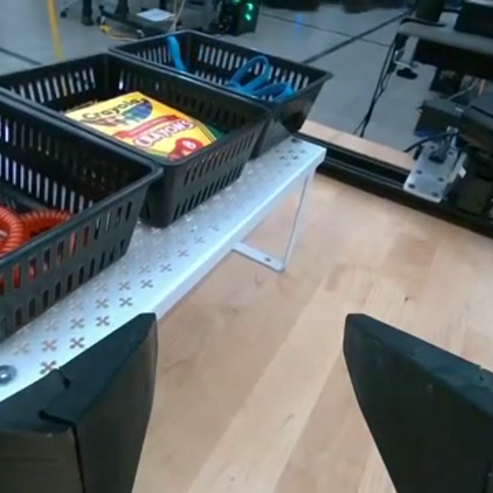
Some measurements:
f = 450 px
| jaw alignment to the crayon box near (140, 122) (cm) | left by 5.8, then up by 3.5 |
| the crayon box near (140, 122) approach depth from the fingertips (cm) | 20.4 |
